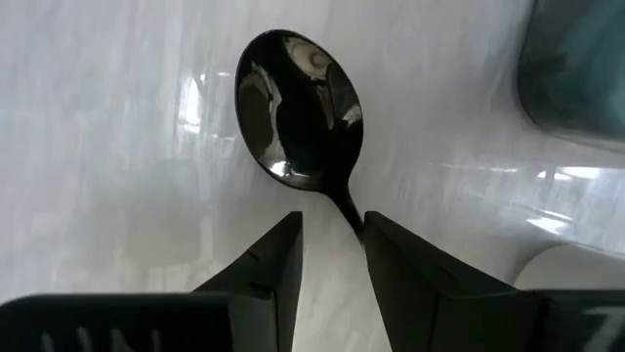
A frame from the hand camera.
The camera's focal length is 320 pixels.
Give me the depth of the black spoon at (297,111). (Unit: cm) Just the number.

11.2

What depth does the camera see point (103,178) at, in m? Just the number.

0.111

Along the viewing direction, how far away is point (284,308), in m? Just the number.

0.064

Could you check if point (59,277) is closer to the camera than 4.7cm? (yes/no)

No

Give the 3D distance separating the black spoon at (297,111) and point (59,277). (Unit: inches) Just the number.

4.1

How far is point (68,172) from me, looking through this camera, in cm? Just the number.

10.9

